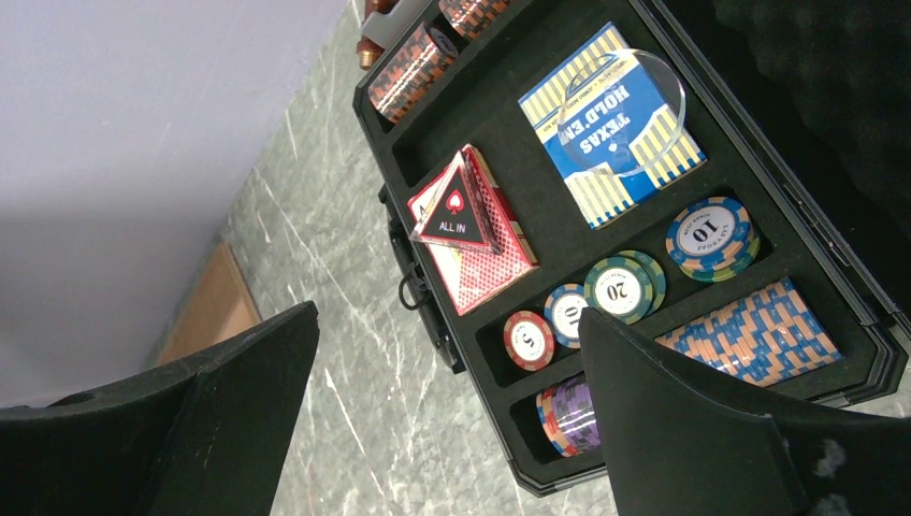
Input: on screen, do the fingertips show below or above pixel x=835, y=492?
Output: above
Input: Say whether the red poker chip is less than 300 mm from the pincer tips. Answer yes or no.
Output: yes
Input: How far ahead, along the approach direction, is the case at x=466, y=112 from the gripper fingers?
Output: 213 mm
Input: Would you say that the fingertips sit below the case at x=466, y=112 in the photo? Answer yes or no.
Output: yes
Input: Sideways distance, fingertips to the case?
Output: right by 7 mm
